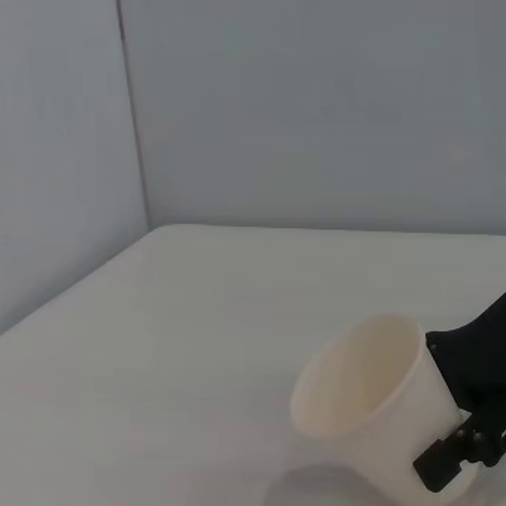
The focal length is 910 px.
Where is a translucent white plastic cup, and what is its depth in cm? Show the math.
Location: (372, 396)
Endpoints: (329, 447), (450, 393)
Size in the image = sqrt((450 - 329)^2 + (447 - 393)^2) = 133 px
True size: about 6.1 cm
Distance from the camera = focal length * true size / size in the image = 910 * 6.1 / 133 = 41.7 cm
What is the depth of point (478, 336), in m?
0.43
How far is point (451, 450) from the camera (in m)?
0.41
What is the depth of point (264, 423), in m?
0.56
